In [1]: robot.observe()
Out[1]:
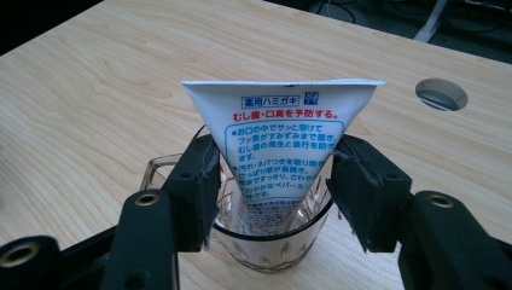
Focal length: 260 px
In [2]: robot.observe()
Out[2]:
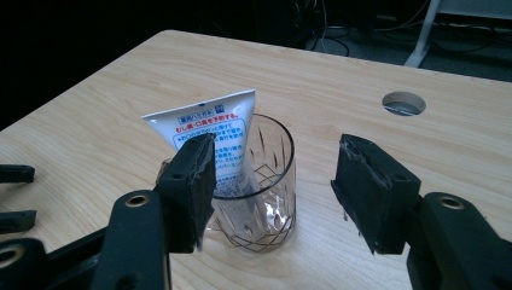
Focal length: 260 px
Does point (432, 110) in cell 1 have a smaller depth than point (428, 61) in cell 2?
yes
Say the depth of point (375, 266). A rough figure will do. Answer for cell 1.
18 centimeters
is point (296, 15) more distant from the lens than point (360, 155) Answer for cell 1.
yes
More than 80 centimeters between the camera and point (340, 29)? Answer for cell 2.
yes
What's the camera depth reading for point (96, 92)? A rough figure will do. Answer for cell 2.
47 centimeters
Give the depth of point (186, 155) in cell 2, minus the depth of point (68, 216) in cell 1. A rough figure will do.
-14 centimeters
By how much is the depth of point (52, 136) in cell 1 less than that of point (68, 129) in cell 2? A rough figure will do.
12 centimeters
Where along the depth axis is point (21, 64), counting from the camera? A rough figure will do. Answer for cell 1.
37 centimeters
